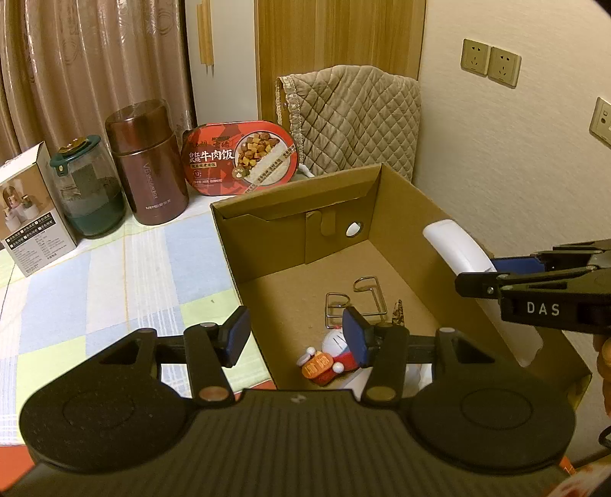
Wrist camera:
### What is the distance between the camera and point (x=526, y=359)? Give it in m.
Around 0.186 metres

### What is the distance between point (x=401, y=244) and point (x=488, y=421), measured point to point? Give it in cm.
Around 32.2 centimetres

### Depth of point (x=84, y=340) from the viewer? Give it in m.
Around 0.281 metres

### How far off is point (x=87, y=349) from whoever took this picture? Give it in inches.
Around 10.8 inches

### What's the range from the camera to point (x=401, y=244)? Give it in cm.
Around 34.9 centimetres

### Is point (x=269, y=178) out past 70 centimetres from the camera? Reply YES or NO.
NO

